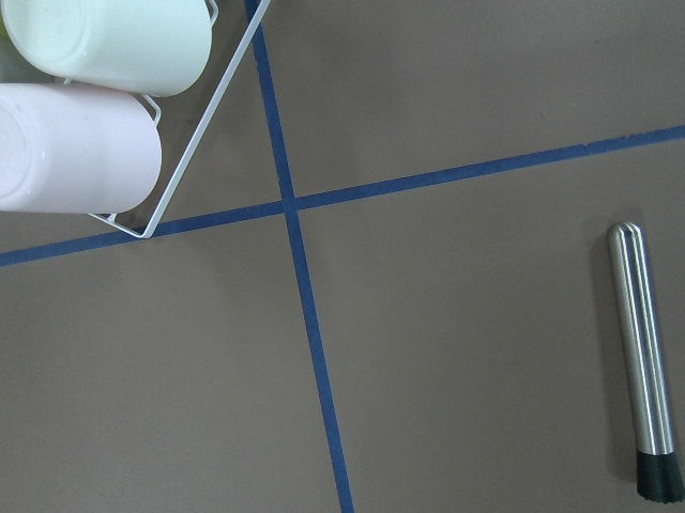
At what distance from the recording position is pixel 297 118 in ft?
1.256

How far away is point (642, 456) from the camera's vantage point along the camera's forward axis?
374 millimetres

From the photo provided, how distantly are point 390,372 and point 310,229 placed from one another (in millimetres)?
127

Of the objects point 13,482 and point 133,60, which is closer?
point 133,60

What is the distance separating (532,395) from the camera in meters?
0.388

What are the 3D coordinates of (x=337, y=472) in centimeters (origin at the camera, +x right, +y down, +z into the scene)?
(-0.4, 16.7, 38.8)

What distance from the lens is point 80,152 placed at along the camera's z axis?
0.793 ft

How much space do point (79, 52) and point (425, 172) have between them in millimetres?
244

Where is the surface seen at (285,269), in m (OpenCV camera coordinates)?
(-0.045, 0.008, 0.385)

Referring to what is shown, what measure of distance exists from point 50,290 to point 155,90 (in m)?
0.194

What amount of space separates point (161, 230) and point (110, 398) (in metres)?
0.136

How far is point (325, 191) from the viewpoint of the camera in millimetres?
384

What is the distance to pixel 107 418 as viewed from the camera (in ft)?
1.261

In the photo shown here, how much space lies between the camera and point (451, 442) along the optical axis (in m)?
0.388

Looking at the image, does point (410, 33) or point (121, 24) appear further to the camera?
point (410, 33)

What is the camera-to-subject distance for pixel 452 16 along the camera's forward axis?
383 mm

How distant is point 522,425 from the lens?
1.274 feet

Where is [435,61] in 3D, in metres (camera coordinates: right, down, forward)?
(0.071, -0.153, 0.383)

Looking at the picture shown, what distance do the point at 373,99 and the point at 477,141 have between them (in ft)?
0.286

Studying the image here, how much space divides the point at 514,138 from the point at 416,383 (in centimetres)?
20.4

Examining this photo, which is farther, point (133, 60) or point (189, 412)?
point (189, 412)
